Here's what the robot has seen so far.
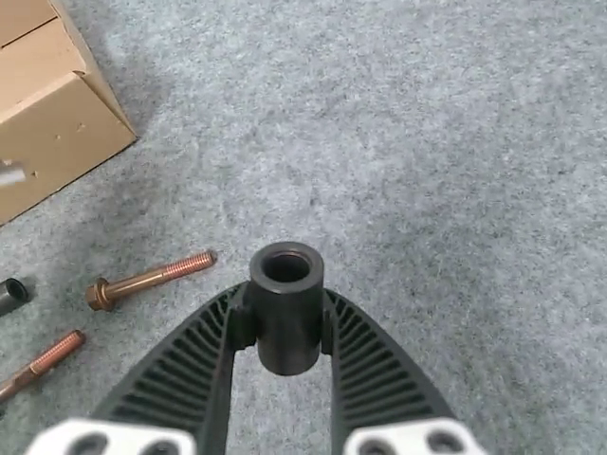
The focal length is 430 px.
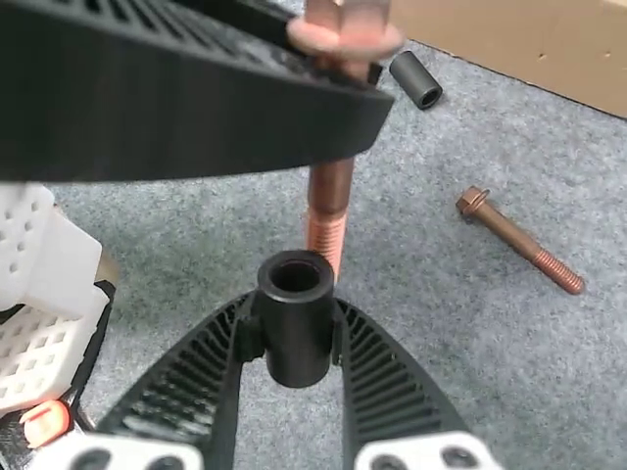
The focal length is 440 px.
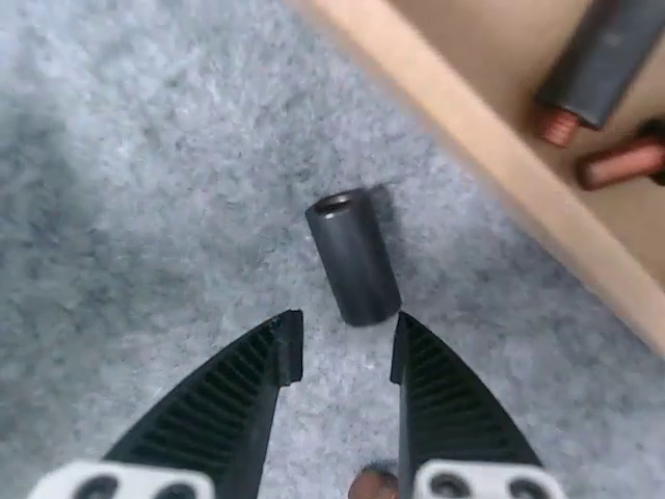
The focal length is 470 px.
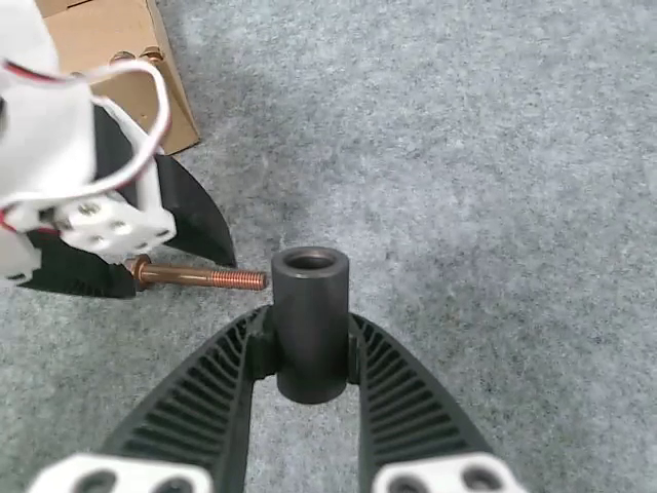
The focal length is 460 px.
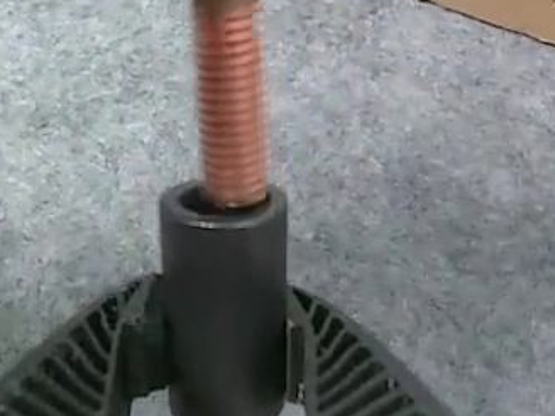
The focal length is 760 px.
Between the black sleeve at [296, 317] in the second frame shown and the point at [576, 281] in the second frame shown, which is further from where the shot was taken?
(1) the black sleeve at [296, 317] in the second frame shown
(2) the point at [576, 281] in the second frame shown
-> 2
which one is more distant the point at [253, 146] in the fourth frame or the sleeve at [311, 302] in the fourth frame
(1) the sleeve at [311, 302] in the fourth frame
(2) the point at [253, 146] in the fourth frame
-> 2
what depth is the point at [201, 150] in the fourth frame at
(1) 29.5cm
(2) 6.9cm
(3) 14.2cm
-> 1
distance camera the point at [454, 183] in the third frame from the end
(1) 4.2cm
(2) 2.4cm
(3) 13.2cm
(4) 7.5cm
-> 3
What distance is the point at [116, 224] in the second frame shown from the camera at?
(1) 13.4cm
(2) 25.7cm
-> 2
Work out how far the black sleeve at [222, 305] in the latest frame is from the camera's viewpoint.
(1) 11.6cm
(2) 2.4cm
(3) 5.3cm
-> 1
